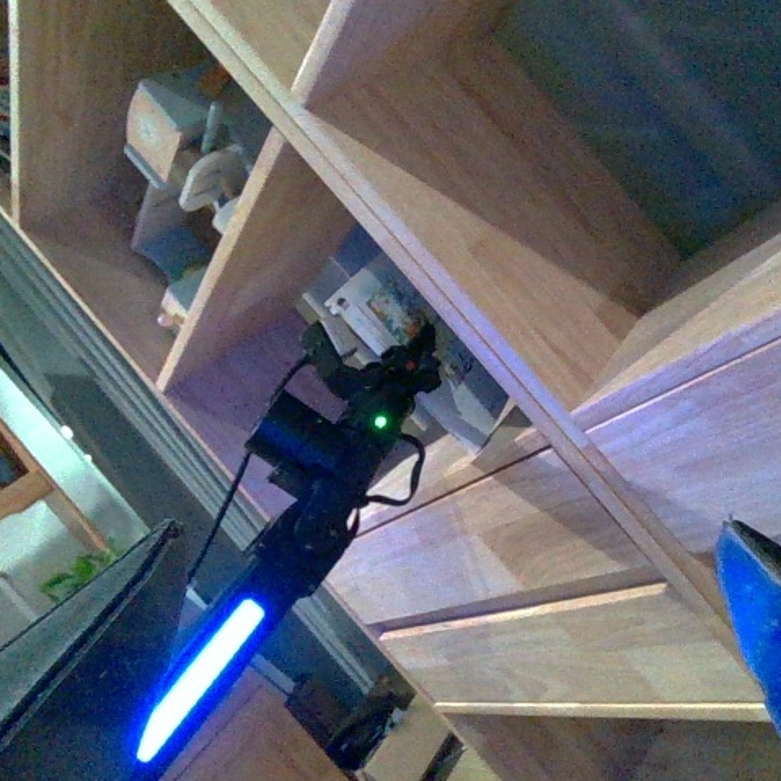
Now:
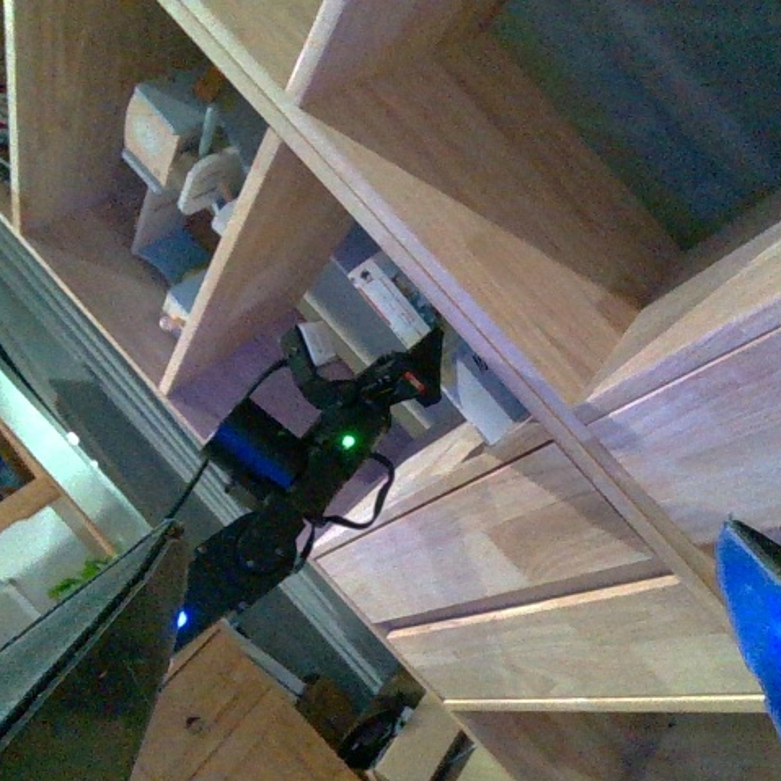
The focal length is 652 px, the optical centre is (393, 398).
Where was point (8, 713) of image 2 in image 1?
on the gripper
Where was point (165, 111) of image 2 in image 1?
[168, 108]
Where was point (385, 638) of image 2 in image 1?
[378, 639]
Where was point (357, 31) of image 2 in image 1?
[363, 32]
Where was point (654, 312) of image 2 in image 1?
[654, 319]
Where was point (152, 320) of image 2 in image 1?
[150, 316]
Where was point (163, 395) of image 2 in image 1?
[160, 391]
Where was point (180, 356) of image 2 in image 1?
[178, 353]
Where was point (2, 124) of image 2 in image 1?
[3, 117]
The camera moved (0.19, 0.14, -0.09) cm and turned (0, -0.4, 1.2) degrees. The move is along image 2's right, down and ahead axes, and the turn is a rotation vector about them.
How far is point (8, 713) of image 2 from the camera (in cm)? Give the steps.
Match in image 1: it moves with the camera, so can't triangulate
Depth by eye ~ 6.2 cm
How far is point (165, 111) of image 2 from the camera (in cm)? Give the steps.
Match in image 1: (168, 108)
Lens distortion: small
Corrected for the turn = (168, 108) rotated by (0, 0.4, -1.2) degrees = (167, 113)
Disparity in x = 167 - 165 = 2 px, too small to triangulate
Depth by eye ~ 68.9 cm
